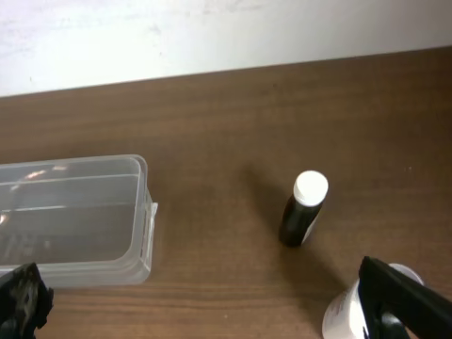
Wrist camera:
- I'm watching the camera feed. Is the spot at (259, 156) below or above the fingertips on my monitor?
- above
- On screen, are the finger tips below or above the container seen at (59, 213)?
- below
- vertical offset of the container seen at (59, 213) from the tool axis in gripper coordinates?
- down 17.4 cm
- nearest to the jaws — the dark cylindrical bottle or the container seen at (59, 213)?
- the dark cylindrical bottle
